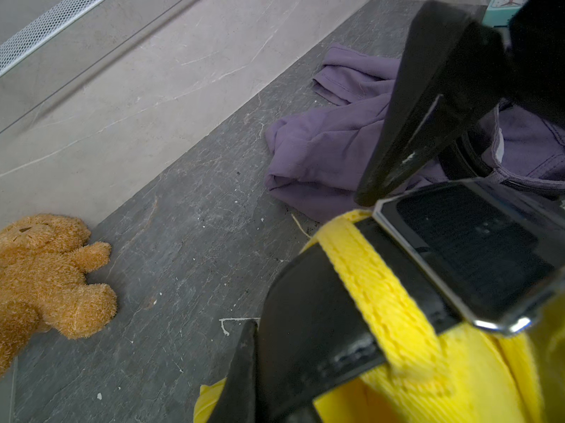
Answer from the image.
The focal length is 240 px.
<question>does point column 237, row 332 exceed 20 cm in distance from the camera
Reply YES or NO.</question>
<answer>YES</answer>
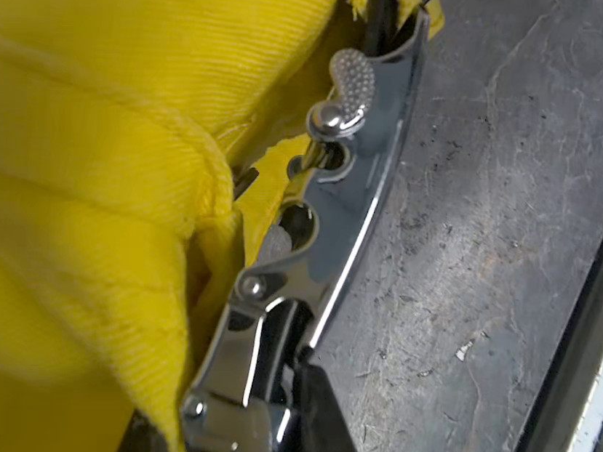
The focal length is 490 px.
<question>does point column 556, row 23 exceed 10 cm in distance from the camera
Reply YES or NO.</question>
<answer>YES</answer>
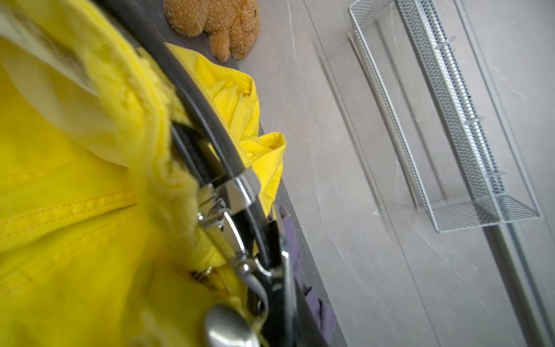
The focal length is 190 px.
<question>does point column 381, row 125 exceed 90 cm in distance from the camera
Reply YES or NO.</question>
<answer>NO</answer>
